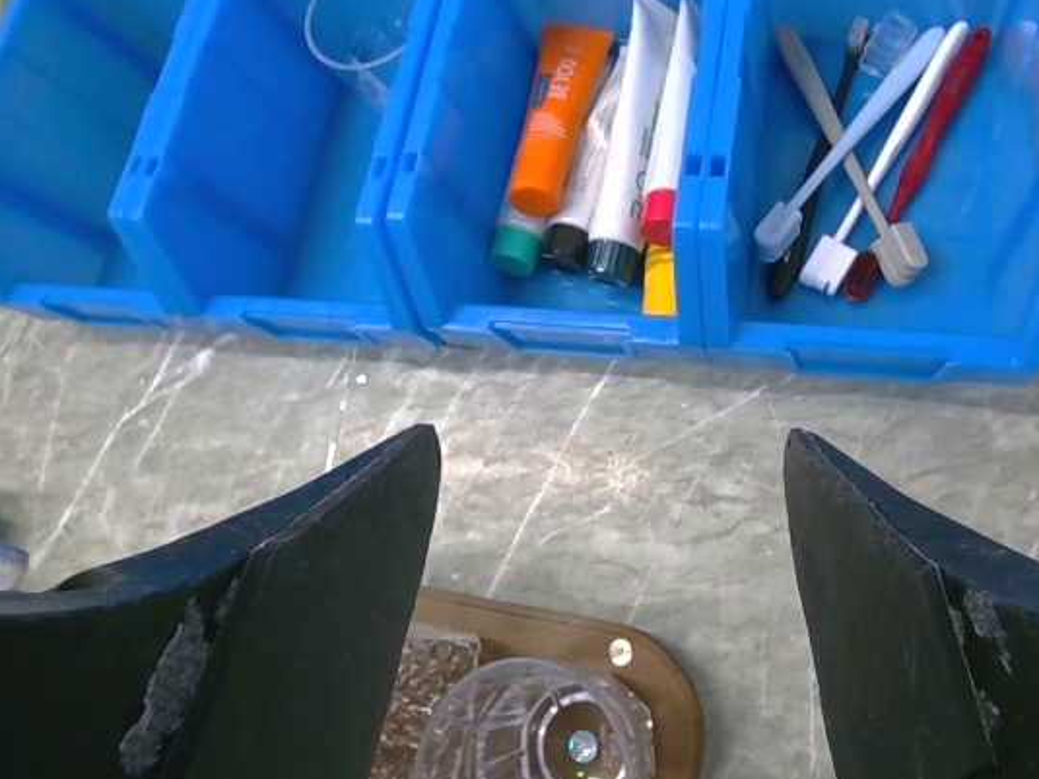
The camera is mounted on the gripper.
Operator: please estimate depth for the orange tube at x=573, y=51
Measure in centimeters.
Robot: I'd say 47.6cm.
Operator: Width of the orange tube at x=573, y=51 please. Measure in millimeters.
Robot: About 31mm, judging by the image.
